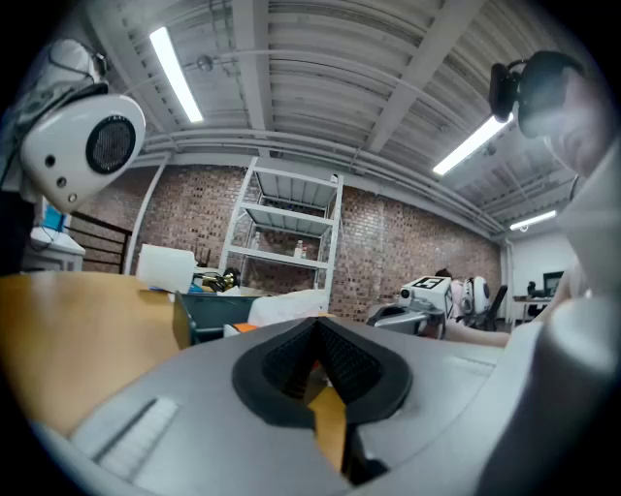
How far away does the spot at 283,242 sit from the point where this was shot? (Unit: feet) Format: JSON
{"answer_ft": 6.3}

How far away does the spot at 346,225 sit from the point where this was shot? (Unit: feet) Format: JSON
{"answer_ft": 6.8}

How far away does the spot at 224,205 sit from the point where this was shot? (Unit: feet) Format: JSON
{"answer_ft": 6.2}

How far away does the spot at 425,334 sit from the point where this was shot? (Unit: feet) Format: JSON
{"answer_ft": 0.6}

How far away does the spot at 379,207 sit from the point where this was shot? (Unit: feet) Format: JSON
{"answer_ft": 7.3}

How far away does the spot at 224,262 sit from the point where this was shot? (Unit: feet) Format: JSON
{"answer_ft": 3.8}

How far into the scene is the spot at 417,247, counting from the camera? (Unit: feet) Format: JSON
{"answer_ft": 7.2}

